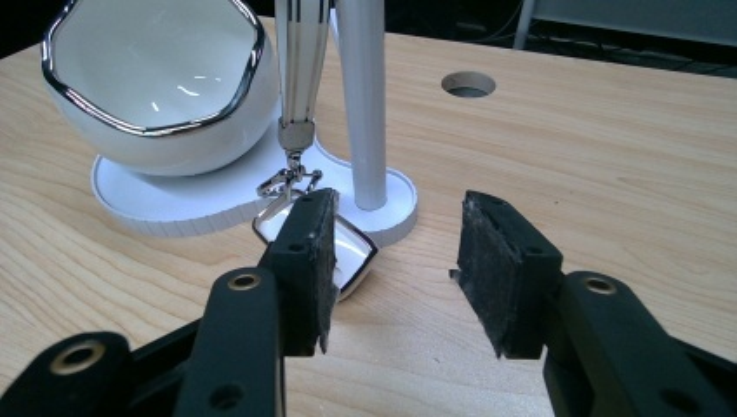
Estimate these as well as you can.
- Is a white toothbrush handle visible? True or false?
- False
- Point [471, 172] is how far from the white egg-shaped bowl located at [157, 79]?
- That's roughly 9.3 inches.
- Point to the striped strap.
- [299, 59]
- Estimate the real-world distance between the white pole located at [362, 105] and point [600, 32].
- roughly 73.8 inches
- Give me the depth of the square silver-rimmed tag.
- Approximately 7.9 inches.
